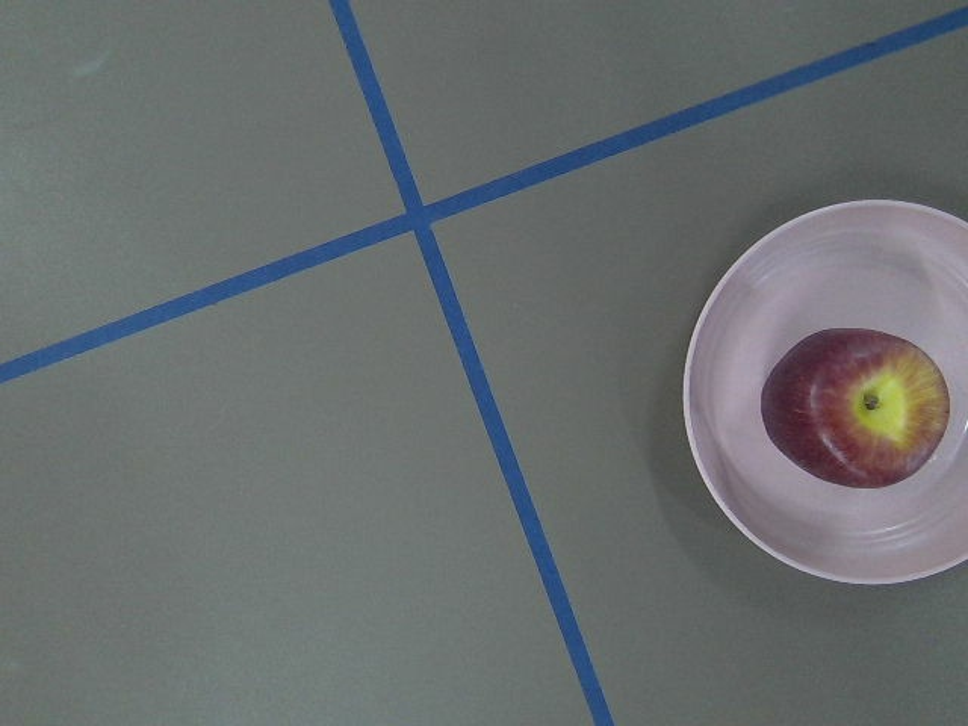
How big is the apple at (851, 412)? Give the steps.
Actual span ≈ 7.3 cm
Edge pixels: (820, 476), (891, 334)
Span in the image = sqrt((891 - 820)^2 + (476 - 334)^2) = 159 px
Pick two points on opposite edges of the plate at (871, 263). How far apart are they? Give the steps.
Actual span ≈ 19.3 cm
Edge pixels: (825, 207), (825, 577)
Span in the image = 577 - 207 = 370 px
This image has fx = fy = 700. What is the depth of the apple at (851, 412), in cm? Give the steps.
Distance = focal length * actual span / span in the image = 700 * 7.3 / 159 = 32.1 cm
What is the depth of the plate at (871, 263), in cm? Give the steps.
Distance = focal length * actual span / span in the image = 700 * 19.3 / 370 = 36.5 cm
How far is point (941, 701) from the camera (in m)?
0.391
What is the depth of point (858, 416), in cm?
32.0
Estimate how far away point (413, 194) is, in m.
0.392
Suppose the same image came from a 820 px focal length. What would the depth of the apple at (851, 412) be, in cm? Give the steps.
Distance = focal length * actual span / span in the image = 820 * 7.3 / 159 = 37.6 cm
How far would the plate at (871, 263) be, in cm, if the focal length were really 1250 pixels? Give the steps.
Distance = focal length * actual span / span in the image = 1250 * 19.3 / 370 = 65.2 cm
